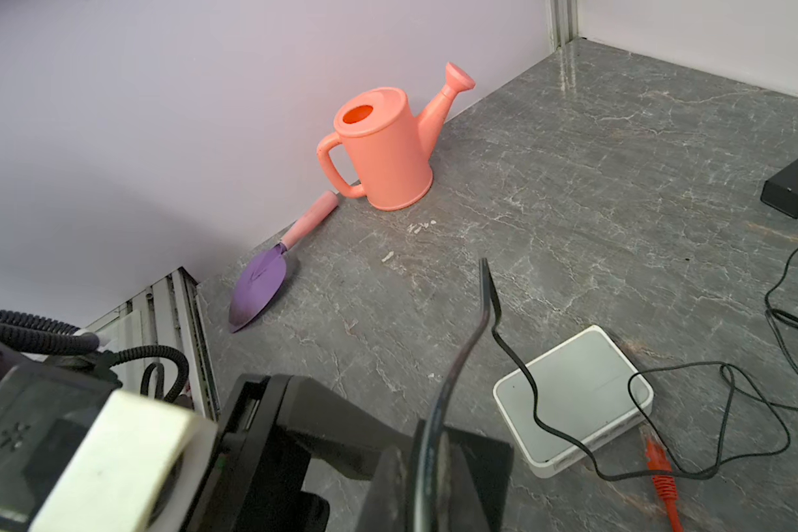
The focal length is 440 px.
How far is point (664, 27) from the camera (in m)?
0.625
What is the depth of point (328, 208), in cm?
60.5
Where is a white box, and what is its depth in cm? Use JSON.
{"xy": [581, 375], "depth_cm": 34.3}
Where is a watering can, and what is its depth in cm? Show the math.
Location: (390, 138)
Opposite edges: (343, 105), (435, 145)
Apparent size = sqrt((435 - 343)**2 + (145 - 105)**2) = 100 px
True size ~ 12.5 cm
Distance = focal length * true size / apparent size = 440 * 12.5 / 100 = 55.0 cm
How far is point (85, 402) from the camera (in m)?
0.103
